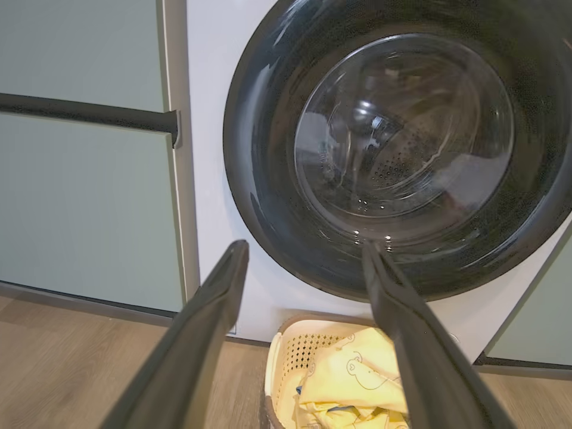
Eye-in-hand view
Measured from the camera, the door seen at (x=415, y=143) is 41 centimeters away.
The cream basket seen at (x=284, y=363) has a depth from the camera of 55 centimeters.
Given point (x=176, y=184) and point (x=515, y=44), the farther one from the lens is point (x=176, y=184).
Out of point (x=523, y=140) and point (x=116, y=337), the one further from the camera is point (x=116, y=337).
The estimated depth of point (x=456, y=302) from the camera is 53 centimeters.
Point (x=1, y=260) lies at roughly 64 centimeters from the camera.
